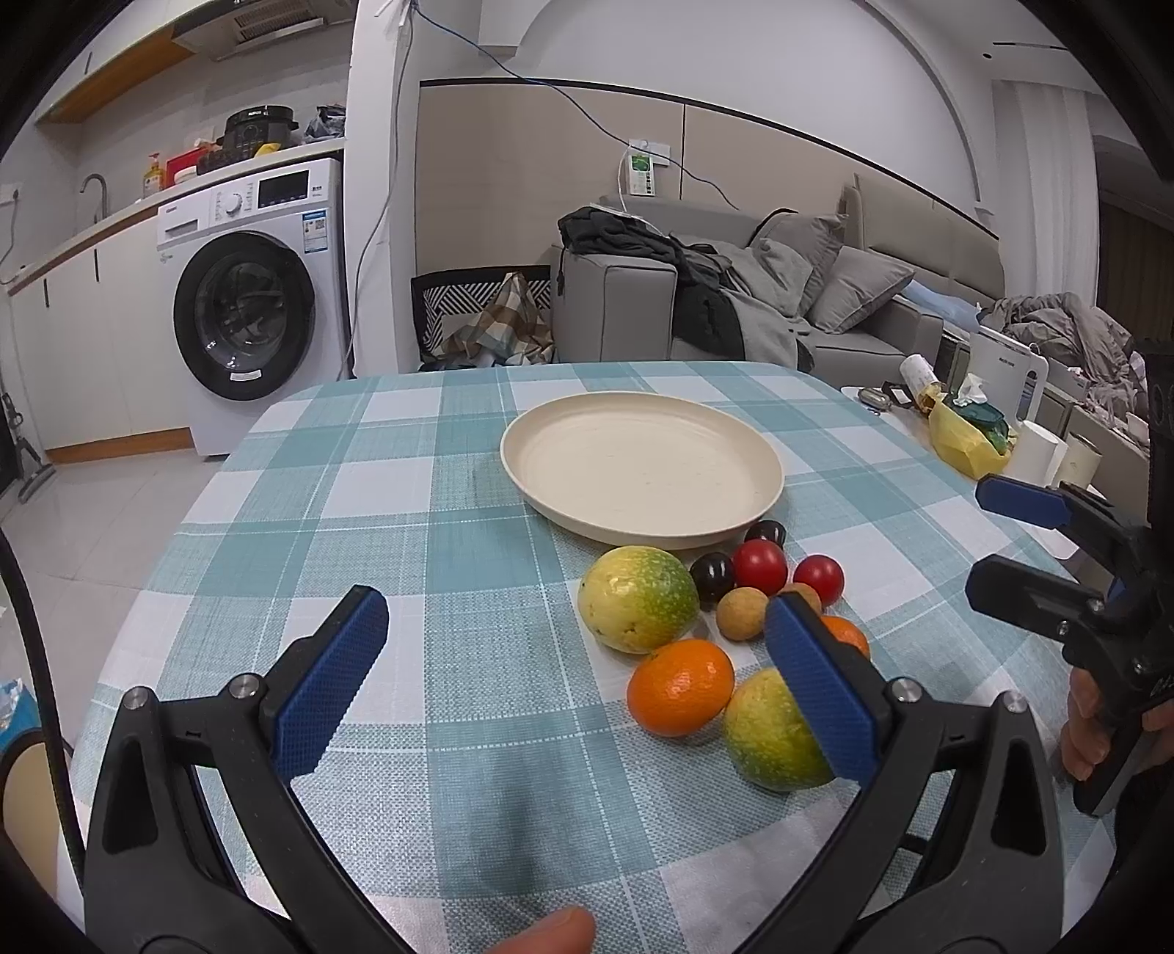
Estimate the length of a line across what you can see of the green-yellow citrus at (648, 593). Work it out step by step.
Actual span ~ 4.8 cm
Edges: (585, 625), (688, 573)
Apparent span = sqrt((688 - 585)**2 + (625 - 573)**2) = 115 px
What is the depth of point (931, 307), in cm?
136.5
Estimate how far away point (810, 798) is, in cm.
12.0
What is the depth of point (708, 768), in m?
0.139
